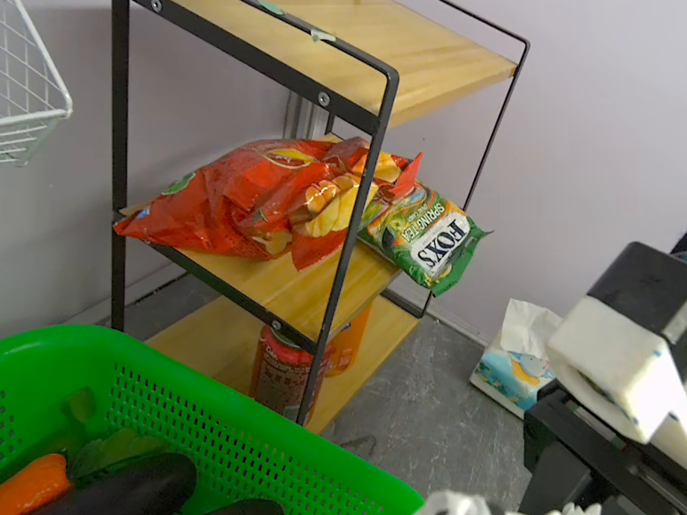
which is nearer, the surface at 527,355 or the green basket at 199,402 The green basket at 199,402.
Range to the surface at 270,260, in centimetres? 44.1 centimetres.
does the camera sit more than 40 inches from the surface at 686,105 No.
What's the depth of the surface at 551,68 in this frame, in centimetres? 56.9 centimetres.
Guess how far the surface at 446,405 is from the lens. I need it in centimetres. 59.2 centimetres.
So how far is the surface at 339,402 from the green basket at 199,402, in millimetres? 167 millimetres.
